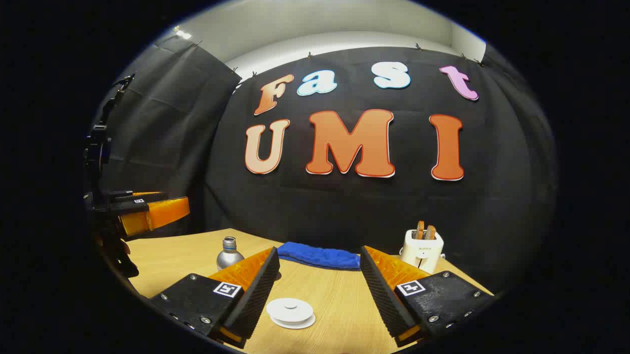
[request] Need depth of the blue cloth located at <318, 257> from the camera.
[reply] About 0.622 m.
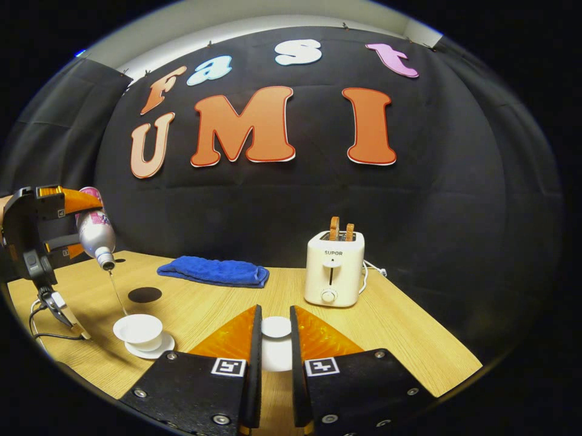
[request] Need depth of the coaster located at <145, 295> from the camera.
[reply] About 0.418 m.
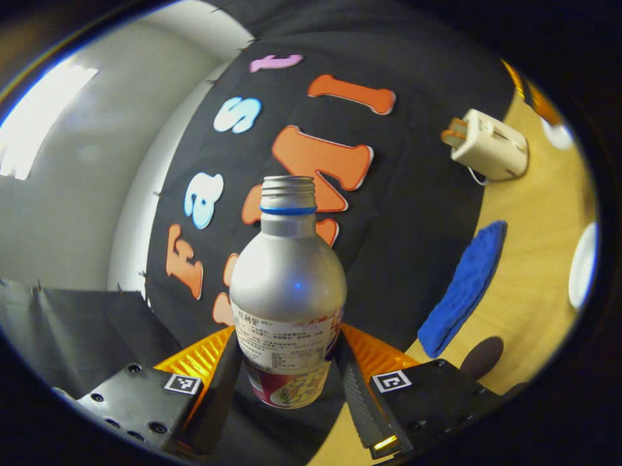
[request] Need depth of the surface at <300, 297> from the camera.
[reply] About 0.074 m.
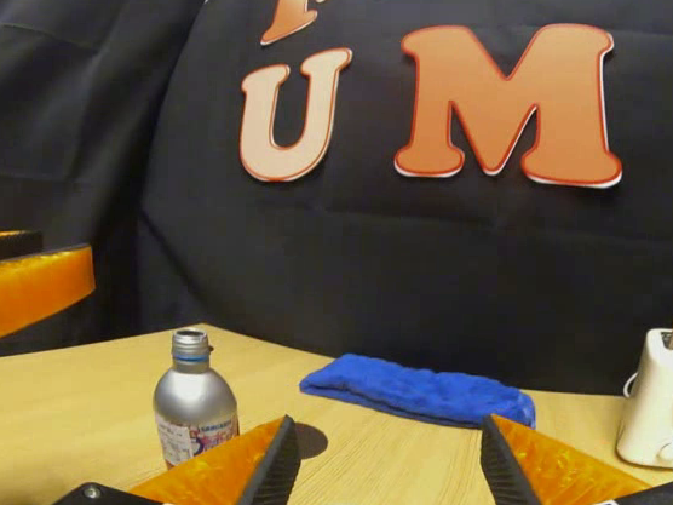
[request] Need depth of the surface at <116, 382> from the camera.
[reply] About 0.632 m.
